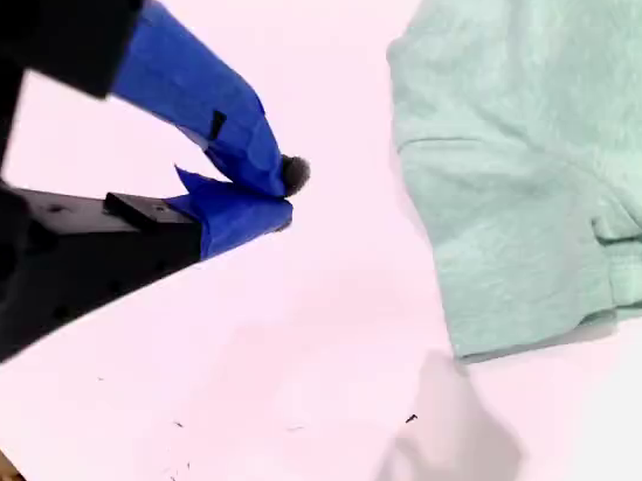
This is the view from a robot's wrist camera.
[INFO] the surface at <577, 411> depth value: 14 cm
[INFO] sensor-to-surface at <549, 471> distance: 14 cm
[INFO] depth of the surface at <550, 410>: 14 cm
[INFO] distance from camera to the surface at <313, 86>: 23 cm
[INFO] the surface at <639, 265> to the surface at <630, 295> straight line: 1 cm
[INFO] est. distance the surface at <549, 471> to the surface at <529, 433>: 1 cm
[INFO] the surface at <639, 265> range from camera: 13 cm
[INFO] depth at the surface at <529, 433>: 14 cm
